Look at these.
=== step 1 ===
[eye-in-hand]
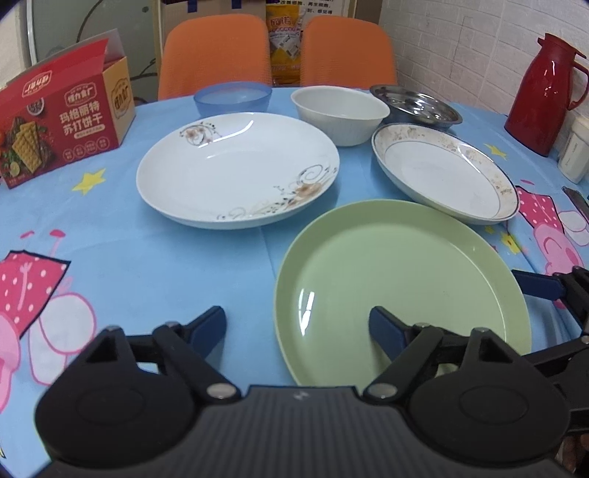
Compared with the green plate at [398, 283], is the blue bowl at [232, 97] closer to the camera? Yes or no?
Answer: No.
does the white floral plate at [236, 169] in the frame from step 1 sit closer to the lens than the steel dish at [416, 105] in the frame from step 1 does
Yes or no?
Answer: Yes.
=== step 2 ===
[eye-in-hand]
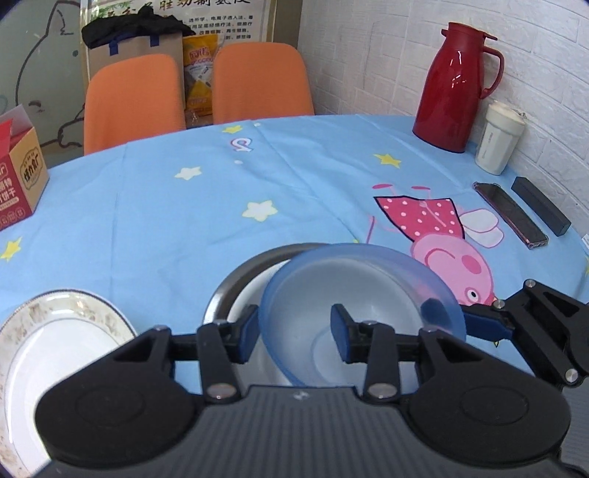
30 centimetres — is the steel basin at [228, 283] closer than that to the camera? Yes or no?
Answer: Yes.
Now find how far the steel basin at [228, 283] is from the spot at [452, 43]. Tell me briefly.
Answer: 59.2 centimetres or so.
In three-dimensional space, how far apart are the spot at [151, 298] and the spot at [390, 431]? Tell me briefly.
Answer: Estimated: 20.9 centimetres.
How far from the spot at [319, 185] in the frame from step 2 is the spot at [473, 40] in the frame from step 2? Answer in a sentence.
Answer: It's about 45.4 centimetres.
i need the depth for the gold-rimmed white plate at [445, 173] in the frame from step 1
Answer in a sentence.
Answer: It's about 27.7 centimetres away.
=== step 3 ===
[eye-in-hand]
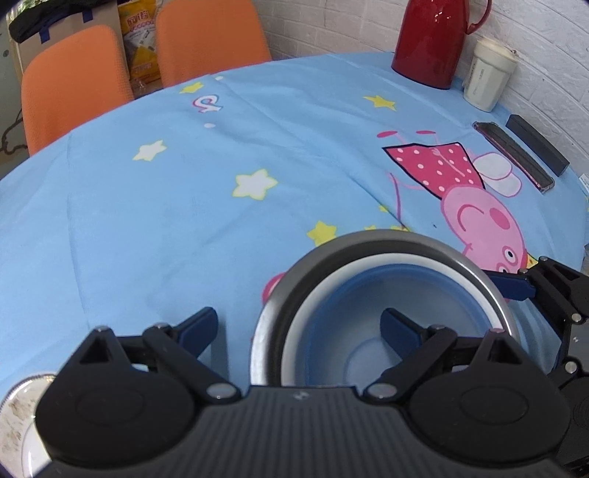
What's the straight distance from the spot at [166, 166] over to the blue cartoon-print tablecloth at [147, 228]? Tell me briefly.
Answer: Looks like 7.5 centimetres.
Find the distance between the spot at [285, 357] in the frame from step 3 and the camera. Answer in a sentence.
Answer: It's about 10.4 centimetres away.
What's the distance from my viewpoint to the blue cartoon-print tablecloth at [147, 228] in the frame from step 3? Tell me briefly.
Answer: 18.6 centimetres.
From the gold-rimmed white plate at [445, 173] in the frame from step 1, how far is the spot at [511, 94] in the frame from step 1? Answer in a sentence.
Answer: They're about 57.5 centimetres apart.
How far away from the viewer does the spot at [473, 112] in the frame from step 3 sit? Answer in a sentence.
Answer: It's 38.6 centimetres away.
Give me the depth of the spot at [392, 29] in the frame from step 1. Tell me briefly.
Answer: 91.6 centimetres or so.
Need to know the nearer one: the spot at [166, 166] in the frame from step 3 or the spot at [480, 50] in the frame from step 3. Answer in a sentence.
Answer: The spot at [166, 166] in the frame from step 3 is closer to the camera.
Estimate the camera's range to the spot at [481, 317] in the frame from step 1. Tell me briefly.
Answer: Approximately 15.9 centimetres.
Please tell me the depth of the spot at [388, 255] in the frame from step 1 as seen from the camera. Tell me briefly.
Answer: Estimated at 19.2 centimetres.
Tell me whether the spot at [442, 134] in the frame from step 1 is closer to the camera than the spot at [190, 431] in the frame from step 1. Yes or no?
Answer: No.
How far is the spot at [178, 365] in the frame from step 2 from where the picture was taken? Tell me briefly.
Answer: Around 16.1 centimetres.
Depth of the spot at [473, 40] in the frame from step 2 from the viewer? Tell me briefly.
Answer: 34.8 centimetres.
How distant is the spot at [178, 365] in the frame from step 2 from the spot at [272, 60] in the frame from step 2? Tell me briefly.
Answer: 96.6 centimetres
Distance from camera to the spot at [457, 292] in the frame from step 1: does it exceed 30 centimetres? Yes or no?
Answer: No.
